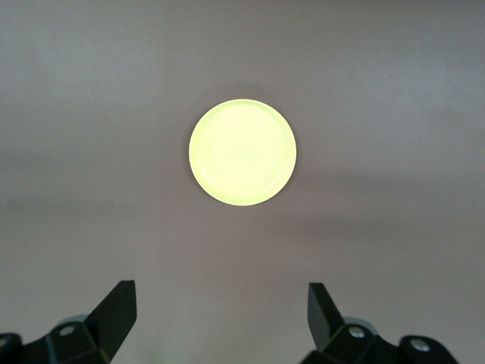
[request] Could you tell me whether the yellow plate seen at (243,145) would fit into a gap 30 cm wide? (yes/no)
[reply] yes
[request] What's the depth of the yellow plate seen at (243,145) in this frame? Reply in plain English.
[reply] Seen from the camera, the yellow plate seen at (243,145) lies at a depth of 51.6 cm.
